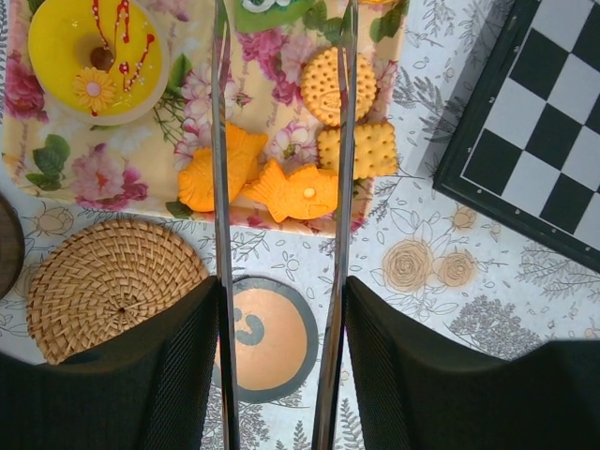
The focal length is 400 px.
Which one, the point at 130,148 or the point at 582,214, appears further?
the point at 582,214

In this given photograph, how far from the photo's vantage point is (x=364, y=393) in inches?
4.07

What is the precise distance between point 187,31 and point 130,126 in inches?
2.51

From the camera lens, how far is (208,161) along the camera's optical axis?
231 mm

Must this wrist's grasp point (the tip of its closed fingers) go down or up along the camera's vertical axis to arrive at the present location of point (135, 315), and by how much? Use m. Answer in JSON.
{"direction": "down", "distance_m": 0.035}

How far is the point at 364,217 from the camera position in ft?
0.855

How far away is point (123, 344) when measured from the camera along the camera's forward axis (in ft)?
0.266

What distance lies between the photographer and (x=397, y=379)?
0.073m

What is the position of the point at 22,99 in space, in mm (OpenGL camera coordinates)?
(-148, 67, -211)

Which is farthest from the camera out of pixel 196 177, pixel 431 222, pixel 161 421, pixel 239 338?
pixel 431 222

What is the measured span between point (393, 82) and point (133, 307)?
0.211 metres

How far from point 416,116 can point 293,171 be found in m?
0.100

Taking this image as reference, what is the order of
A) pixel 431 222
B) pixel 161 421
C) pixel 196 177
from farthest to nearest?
pixel 431 222 > pixel 196 177 > pixel 161 421

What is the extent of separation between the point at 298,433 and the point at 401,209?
0.591 ft

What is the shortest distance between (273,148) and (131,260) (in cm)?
11.0

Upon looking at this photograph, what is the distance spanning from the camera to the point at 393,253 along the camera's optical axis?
0.948ft

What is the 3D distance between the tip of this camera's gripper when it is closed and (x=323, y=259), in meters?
0.130

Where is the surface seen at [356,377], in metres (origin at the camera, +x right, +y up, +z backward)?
(0.016, -0.043, -0.114)

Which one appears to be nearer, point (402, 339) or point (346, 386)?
point (402, 339)

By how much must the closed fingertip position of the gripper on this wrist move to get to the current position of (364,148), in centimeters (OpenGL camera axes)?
(4.5, 6.7, -9.9)

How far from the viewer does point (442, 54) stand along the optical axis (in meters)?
0.275

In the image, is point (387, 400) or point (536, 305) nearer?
point (387, 400)

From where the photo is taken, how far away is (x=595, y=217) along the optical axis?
11.84 inches

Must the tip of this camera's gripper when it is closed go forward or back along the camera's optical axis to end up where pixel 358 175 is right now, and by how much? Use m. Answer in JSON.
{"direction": "forward", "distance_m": 0.105}

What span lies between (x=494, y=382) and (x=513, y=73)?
27.8 centimetres

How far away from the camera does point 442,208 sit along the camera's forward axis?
293 millimetres

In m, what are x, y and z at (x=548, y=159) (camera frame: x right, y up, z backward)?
(0.173, 0.045, -0.283)
